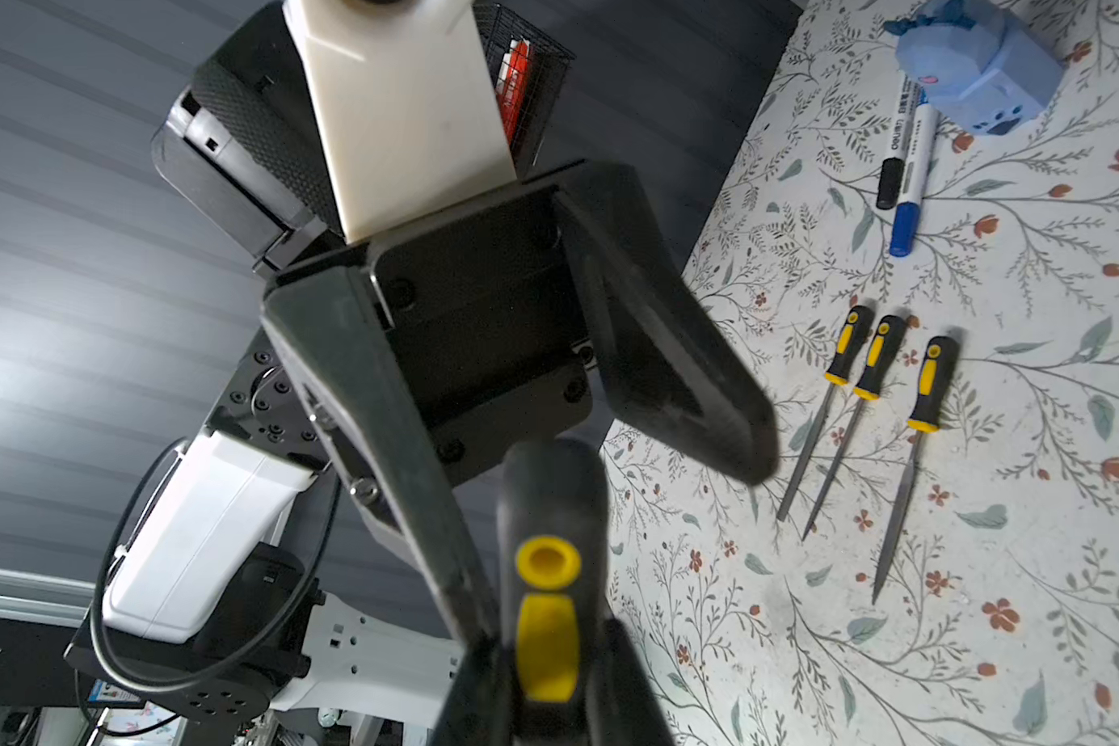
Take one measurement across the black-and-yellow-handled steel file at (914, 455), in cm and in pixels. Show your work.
Physical size ~ 17.1 cm
Edge pixels: (877, 596), (946, 335)
Apparent size = sqrt((946 - 877)**2 + (596 - 335)**2) = 270 px
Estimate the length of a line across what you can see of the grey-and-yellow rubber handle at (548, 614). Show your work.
Physical size ~ 1.4 cm
Edge pixels: (501, 614), (601, 614)
Apparent size = 601 - 501 = 100 px
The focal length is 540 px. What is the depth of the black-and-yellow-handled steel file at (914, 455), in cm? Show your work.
Distance = focal length * physical size / apparent size = 540 * 17.1 / 270 = 34.2 cm
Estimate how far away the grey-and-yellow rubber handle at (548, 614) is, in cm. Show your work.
Distance = focal length * physical size / apparent size = 540 * 1.4 / 100 = 7.6 cm
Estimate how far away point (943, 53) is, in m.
0.348
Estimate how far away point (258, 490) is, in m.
0.290
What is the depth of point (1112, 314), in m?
0.300
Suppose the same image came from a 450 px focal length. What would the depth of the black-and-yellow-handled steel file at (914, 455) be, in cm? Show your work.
Distance = focal length * physical size / apparent size = 450 * 17.1 / 270 = 28.5 cm
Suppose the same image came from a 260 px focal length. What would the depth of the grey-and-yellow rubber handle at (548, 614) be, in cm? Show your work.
Distance = focal length * physical size / apparent size = 260 * 1.4 / 100 = 3.6 cm
